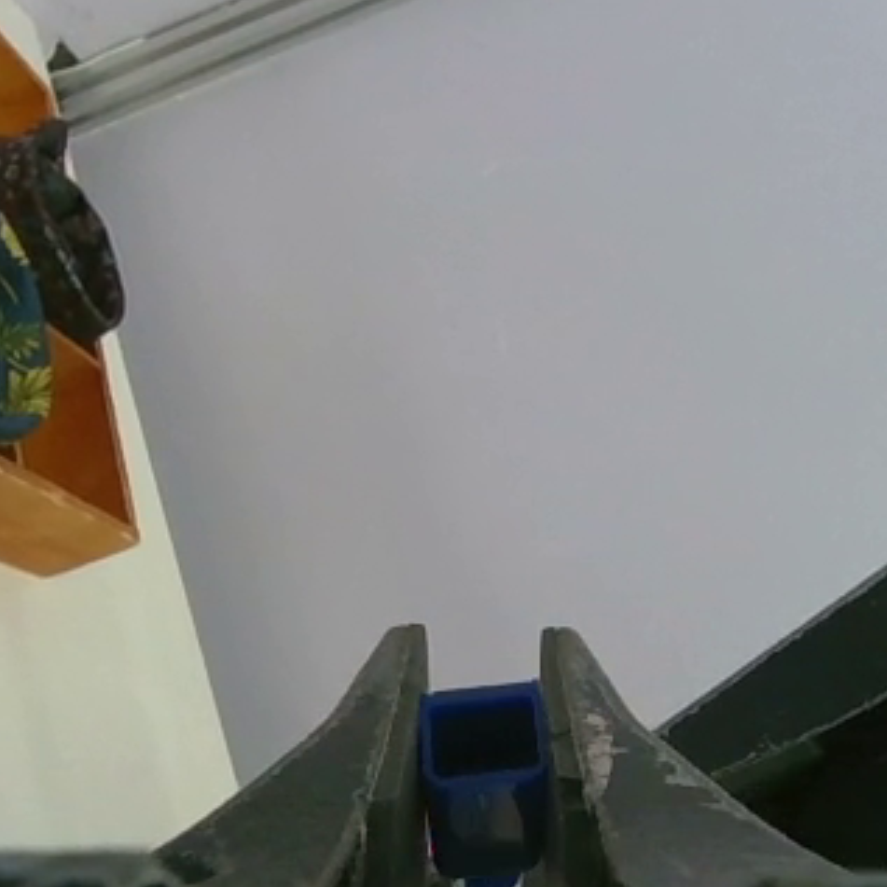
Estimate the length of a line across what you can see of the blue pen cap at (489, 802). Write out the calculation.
True size ~ 2.3 cm
Opposite edges: (478, 690), (498, 885)
Apparent size = sqrt((498 - 478)**2 + (885 - 690)**2) = 196 px
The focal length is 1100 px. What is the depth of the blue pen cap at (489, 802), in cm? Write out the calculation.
Distance = focal length * true size / apparent size = 1100 * 2.3 / 196 = 12.9 cm
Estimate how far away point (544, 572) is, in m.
0.673
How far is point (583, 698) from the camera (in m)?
0.114
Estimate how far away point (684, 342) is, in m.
0.686
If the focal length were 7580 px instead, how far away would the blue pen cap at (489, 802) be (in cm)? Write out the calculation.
Distance = focal length * true size / apparent size = 7580 * 2.3 / 196 = 88.9 cm
